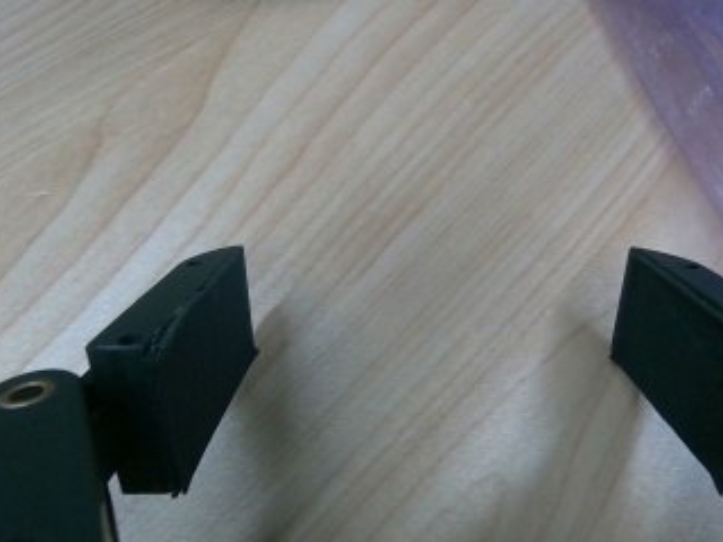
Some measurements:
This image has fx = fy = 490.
Q: distance camera the spot at pixel (269, 486)
A: 9.4 centimetres
Q: Depth of the spot at pixel (624, 240) from the viewer?
A: 11.1 centimetres
Q: What's the as-the-crow-flies distance from the spot at pixel (265, 319) to the spot at pixel (516, 105)?
A: 8.6 centimetres
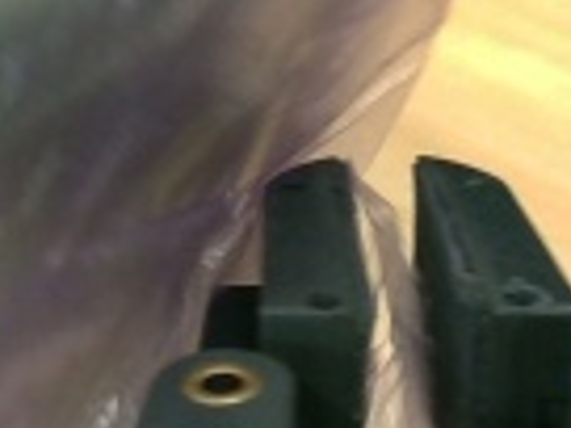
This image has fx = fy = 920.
Q: distance camera the spot at pixel (543, 207)
A: 30.3 centimetres
Q: Depth of the spot at pixel (560, 224) from the viewer?
A: 29.8 centimetres
Q: What's the as-the-crow-flies distance from the spot at pixel (308, 241) to the spot at pixel (518, 371)?
A: 2.4 centimetres
